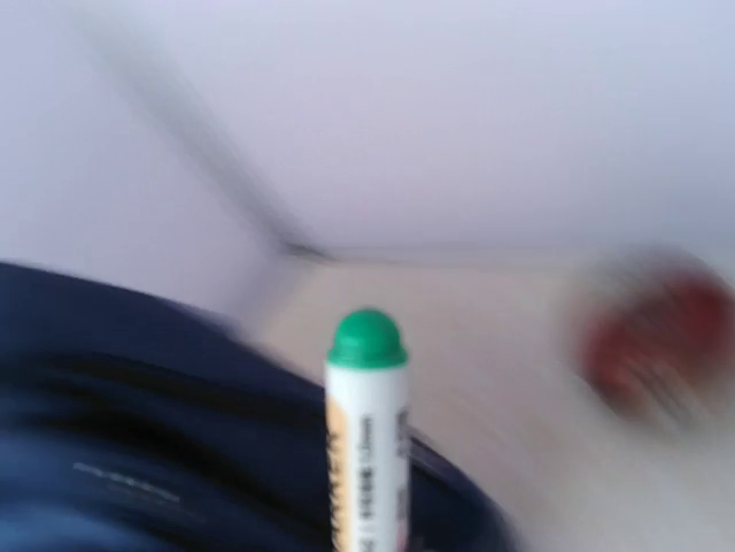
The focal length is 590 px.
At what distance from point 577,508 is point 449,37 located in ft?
1.424

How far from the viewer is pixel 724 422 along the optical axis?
1.355 feet

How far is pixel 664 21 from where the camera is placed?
41.6 centimetres

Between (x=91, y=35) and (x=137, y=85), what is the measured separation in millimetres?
104

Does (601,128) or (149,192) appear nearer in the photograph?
(601,128)

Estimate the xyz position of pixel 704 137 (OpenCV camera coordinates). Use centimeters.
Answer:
(30.5, -12.3, 46.9)

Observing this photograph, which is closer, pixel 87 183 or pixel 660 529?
pixel 660 529

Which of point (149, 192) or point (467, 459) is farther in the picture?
point (149, 192)

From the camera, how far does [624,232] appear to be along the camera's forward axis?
1.971ft

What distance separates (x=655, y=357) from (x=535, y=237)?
234mm

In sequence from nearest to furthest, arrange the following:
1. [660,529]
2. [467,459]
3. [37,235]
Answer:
[660,529] → [467,459] → [37,235]

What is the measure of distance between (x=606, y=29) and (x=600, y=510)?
0.391 meters

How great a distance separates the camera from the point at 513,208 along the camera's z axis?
0.663m

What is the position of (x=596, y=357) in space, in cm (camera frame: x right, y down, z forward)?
(21.8, 7.5, 51.8)

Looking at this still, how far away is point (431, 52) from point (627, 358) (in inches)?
13.65

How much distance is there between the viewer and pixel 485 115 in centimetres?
58.5

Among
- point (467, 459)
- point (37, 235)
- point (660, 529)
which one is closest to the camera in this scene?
point (660, 529)

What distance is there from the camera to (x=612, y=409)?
1.574ft

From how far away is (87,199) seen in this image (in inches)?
31.27

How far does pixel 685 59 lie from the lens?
430mm

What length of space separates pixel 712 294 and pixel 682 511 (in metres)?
0.203

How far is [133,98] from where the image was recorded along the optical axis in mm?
845

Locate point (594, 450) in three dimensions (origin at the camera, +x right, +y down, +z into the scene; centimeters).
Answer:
(19.6, 14.6, 46.3)
